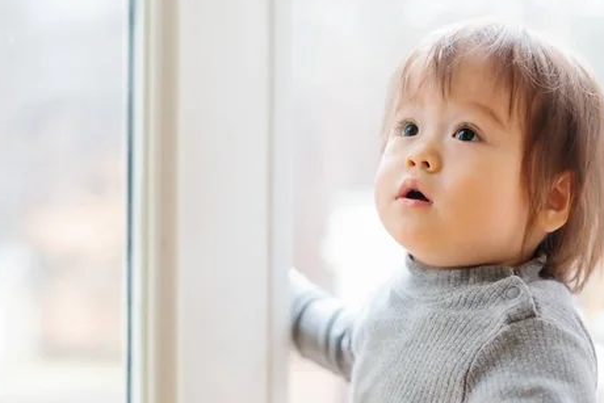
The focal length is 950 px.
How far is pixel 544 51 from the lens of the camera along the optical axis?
2.52 feet

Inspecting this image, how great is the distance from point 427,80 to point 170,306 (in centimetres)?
28

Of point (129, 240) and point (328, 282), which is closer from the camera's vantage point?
point (129, 240)

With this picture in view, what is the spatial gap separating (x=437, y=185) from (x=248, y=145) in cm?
17

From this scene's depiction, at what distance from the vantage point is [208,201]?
781 millimetres

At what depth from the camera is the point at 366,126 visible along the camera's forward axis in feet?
3.53

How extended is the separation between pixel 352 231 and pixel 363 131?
114 millimetres

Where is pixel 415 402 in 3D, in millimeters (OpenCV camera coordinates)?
(88, 156, 737)

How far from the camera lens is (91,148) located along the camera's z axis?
2.49ft

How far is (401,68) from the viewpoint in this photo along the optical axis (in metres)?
0.82

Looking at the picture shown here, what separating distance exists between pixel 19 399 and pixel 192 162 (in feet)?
0.75

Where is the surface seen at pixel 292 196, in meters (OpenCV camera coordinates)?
(-0.01, -0.01, 0.92)

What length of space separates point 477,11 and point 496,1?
4 cm

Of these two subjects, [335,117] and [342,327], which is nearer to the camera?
[342,327]

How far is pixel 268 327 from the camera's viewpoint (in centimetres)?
85

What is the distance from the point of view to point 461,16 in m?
1.12

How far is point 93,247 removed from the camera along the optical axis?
2.52 ft

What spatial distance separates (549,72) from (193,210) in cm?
31

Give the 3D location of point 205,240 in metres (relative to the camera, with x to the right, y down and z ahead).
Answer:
(-0.08, 0.03, 0.78)

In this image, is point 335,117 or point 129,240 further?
point 335,117

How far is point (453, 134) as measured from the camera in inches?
30.0
